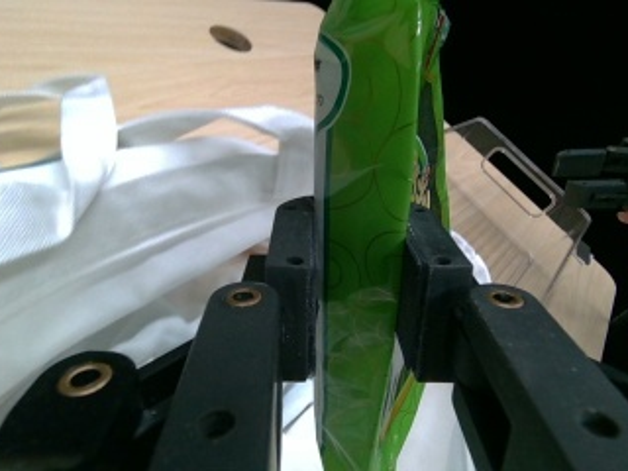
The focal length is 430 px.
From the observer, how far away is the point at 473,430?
0.235 ft

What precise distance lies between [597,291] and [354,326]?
525 millimetres

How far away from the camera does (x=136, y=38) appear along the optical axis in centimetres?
40.0

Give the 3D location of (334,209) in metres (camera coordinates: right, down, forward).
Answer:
(0.004, -0.006, 0.089)

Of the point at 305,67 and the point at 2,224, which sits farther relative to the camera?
the point at 305,67

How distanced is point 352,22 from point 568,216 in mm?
443

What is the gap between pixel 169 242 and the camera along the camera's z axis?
0.669ft

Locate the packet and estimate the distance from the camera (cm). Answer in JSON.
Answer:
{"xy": [377, 185], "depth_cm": 8.6}

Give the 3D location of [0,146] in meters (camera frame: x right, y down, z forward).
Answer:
(-0.193, -0.055, 0.266)

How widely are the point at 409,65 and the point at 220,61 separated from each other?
406mm

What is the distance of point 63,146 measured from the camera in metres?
0.17

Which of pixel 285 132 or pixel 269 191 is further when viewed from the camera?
pixel 269 191

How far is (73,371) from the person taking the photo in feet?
0.20

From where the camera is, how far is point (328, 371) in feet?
0.33

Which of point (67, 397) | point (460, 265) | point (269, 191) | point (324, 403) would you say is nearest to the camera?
point (67, 397)

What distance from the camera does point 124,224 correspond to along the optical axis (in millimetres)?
187

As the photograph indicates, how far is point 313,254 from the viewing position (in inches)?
3.55

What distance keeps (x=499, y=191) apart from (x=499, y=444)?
1.760 feet
